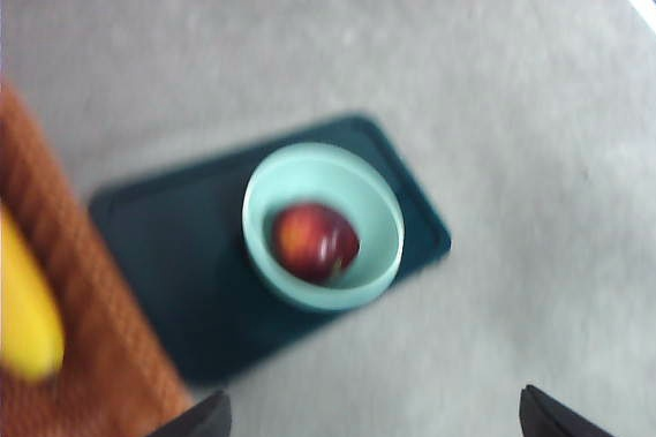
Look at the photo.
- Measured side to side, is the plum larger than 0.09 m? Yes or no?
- no
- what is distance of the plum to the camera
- about 0.378 m
